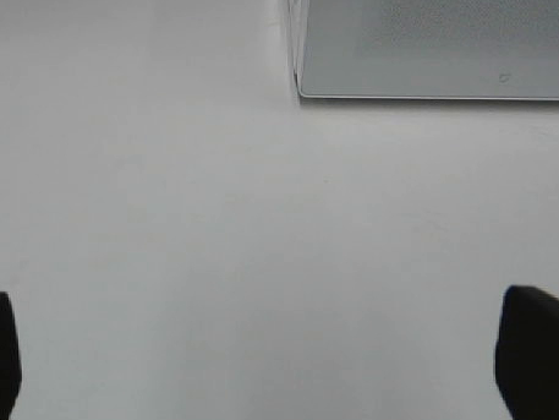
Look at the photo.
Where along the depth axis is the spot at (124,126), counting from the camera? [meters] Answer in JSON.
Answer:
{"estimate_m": 0.520}
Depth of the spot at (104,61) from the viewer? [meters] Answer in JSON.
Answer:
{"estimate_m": 0.574}
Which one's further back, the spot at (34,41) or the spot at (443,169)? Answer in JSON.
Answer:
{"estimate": "spot at (34,41)"}
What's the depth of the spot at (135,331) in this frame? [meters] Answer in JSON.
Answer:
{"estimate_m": 0.402}
